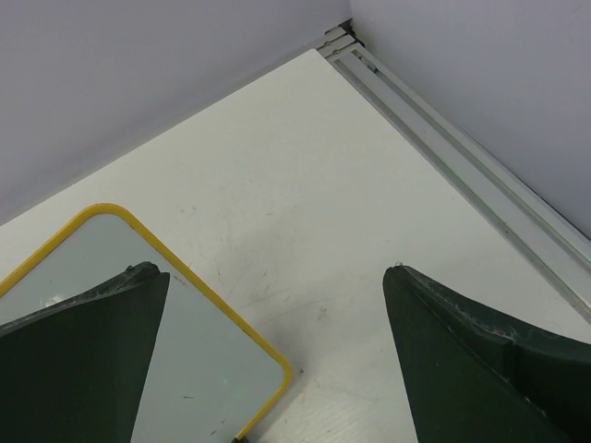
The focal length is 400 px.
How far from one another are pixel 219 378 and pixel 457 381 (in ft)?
0.797

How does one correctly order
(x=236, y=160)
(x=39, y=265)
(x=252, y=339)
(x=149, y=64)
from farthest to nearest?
(x=149, y=64), (x=236, y=160), (x=252, y=339), (x=39, y=265)

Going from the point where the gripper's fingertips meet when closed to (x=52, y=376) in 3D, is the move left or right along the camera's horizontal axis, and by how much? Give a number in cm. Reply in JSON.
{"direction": "left", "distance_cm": 3.7}

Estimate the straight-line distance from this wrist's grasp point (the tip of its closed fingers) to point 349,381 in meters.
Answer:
0.228

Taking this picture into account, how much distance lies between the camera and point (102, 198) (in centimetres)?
55.5

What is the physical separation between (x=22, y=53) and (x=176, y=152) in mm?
223

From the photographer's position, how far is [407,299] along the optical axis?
122mm

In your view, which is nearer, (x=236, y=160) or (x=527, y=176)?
(x=527, y=176)

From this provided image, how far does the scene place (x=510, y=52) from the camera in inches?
14.18

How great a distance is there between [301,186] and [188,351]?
0.241 m

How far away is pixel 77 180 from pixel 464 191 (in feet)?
1.792

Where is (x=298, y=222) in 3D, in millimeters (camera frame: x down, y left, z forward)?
(2, -3, 439)

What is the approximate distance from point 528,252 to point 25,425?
0.389 metres

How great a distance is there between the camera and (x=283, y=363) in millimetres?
324

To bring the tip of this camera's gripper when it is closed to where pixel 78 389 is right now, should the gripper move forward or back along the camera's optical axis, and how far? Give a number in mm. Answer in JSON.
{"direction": "back", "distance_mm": 66}

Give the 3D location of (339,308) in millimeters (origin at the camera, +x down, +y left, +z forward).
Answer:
(81, -40, 374)

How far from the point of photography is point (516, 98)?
384 mm

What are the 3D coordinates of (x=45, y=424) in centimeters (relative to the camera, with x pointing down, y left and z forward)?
(3.7, 4.6, 7.1)

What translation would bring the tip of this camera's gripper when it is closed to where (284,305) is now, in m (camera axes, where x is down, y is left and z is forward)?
(0.063, 0.002, 0.243)

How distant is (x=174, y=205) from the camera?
0.508m

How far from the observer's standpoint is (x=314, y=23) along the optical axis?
635mm

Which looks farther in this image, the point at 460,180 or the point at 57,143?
the point at 57,143

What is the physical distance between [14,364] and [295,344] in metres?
0.321

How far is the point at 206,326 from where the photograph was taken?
284mm

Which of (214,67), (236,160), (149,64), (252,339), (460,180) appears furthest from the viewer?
(214,67)

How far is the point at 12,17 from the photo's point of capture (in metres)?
0.456

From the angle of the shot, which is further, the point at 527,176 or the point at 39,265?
the point at 527,176
